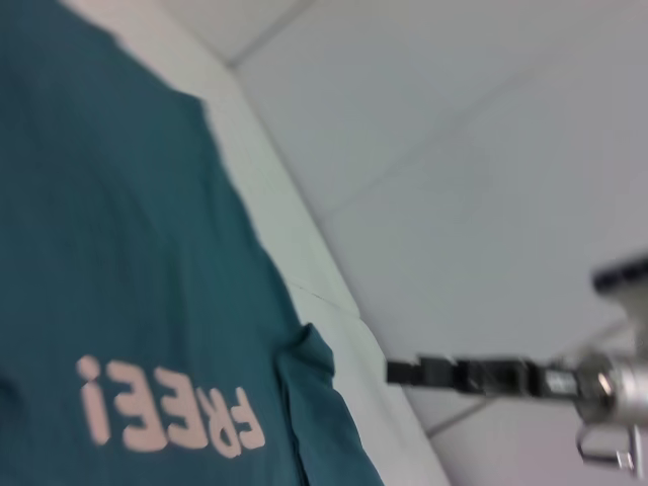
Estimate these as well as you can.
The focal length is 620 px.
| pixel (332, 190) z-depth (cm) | 102.8 |
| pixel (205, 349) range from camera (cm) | 45.1 |
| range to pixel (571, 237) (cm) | 84.7 |
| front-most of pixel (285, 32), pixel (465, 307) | pixel (465, 307) |
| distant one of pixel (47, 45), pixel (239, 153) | pixel (239, 153) |
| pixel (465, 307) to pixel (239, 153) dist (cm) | 39.0 |
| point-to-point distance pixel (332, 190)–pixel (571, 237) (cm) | 37.7 |
